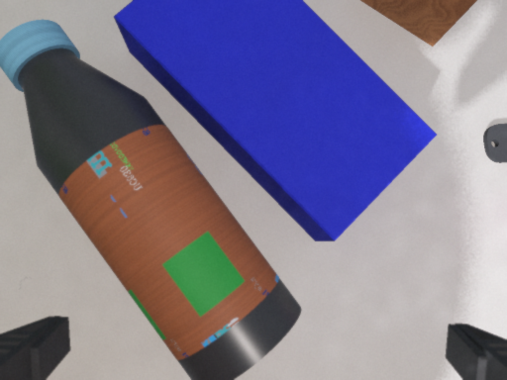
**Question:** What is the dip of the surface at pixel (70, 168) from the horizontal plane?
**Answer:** 29 degrees

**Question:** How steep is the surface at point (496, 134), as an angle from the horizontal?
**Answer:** 1 degree

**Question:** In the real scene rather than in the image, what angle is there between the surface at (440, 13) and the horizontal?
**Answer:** 77 degrees

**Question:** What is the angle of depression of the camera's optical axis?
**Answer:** 81 degrees

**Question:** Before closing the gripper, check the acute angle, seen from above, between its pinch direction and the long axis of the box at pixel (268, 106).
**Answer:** 44 degrees

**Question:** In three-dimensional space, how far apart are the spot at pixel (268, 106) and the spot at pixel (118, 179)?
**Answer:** 2.7 in

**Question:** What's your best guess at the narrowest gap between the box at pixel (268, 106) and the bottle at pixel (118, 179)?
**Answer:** 0.5 in

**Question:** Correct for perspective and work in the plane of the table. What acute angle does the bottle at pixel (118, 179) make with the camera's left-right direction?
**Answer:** 53 degrees

